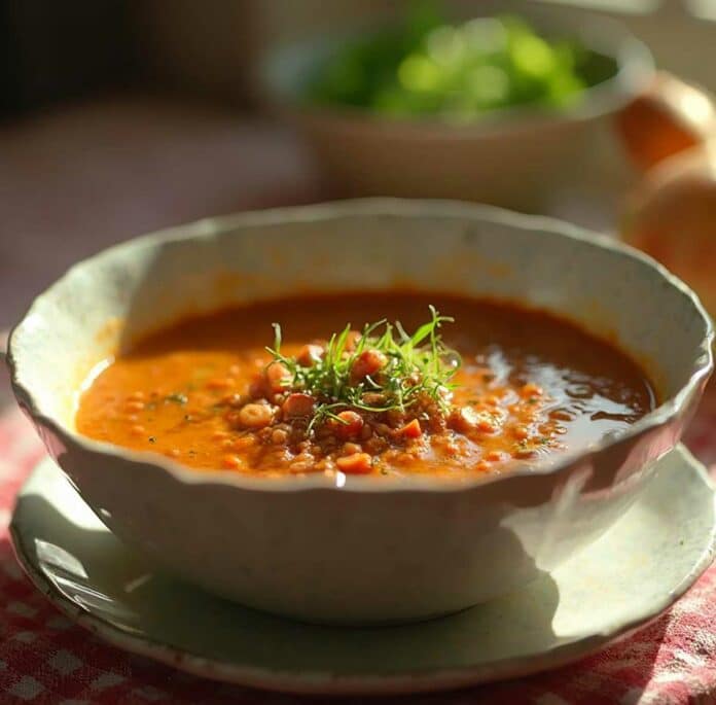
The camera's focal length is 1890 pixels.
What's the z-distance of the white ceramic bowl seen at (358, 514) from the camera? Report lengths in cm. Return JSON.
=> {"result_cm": 42.9}
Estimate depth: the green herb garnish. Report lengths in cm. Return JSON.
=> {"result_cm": 51.1}
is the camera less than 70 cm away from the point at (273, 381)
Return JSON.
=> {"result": true}
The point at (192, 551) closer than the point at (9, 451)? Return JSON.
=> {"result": true}
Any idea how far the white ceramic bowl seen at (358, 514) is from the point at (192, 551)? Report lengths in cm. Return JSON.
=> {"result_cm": 4.5}
